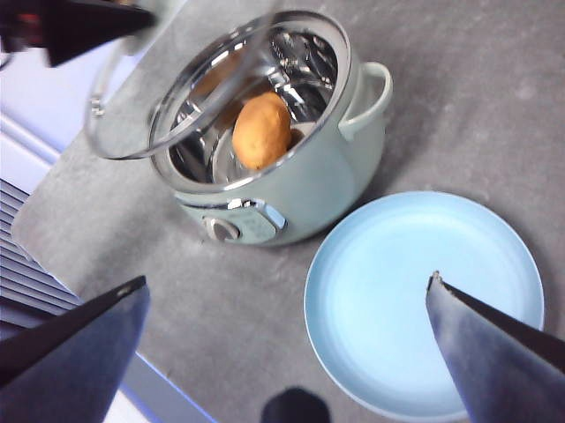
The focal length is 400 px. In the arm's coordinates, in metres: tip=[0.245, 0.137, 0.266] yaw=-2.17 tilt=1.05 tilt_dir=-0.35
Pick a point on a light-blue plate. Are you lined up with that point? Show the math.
Light-blue plate: pixel (367, 323)
Going straight down, the gripper lands at: (407, 411)
Gap right in the picture ~ -0.025 m
Gap up in the picture ~ 0.076 m
Picture right, in the arm's axes = (cos(yaw), sin(yaw)) = (cos(-2.17), sin(-2.17)) = (-0.564, -0.826)
Picture up, in the arm's axes = (-sin(yaw), cos(yaw)) = (0.826, -0.564)
Move = gap right * picture right + gap up * picture up = -0.025 * (-0.564, -0.826) + 0.076 * (0.826, -0.564) = (0.077, -0.022) m
Target = tip + move = (0.245, 0.137) + (0.077, -0.022) = (0.322, 0.115) m
Length of the move = sqrt(0.077**2 + (-0.022)**2) = 0.080 m
Lined up (within 0.02 m)? 0.080 >= 0.02, so no
